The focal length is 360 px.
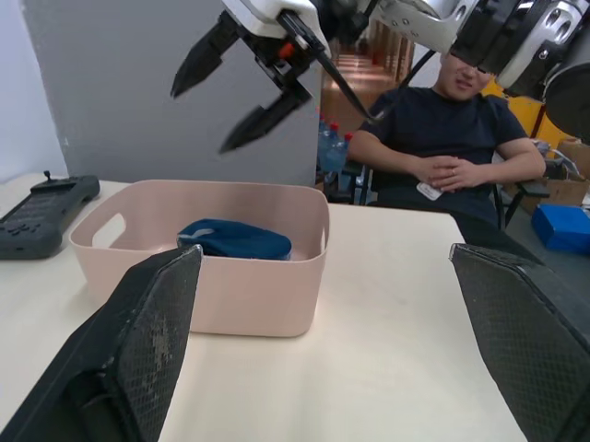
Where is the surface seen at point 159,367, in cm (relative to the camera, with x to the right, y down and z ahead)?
(-2.6, 2.8, 6.9)

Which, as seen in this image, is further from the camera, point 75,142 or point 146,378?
point 75,142

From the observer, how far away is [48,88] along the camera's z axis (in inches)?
27.73

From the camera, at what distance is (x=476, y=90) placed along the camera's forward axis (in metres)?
0.991

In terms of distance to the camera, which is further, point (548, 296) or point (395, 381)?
point (395, 381)

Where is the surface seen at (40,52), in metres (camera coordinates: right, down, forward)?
(-0.481, -0.317, 0.678)

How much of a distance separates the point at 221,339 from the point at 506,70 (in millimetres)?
327

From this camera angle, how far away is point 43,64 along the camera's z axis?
2.251ft

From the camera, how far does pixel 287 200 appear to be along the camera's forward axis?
43.6cm

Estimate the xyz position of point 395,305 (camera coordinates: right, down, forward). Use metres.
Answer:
(0.111, 0.094, 0.399)

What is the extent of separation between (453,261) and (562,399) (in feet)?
0.139

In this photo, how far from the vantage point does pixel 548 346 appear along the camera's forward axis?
0.208ft

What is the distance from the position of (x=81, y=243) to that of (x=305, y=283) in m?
0.208

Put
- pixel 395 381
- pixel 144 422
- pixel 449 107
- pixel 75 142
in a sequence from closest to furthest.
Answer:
pixel 144 422 → pixel 395 381 → pixel 75 142 → pixel 449 107

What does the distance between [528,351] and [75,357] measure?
0.265 ft

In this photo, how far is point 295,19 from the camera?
218mm

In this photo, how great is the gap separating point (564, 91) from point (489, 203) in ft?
3.028

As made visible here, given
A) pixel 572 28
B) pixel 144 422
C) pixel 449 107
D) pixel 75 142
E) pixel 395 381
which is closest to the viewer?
pixel 144 422

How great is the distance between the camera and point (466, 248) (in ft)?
0.305

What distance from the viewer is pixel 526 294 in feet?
0.224

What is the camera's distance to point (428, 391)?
0.991 ft

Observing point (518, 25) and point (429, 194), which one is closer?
point (518, 25)

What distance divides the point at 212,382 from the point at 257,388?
0.039 metres
